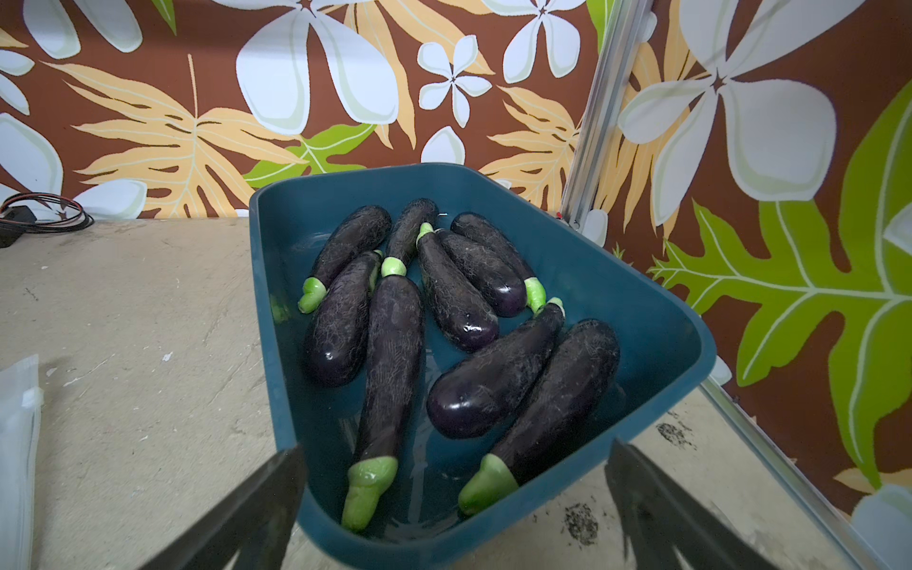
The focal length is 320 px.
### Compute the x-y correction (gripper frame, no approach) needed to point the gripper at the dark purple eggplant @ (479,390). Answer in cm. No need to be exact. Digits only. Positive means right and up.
(1, -5)

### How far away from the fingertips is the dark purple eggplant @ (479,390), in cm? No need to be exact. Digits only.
10

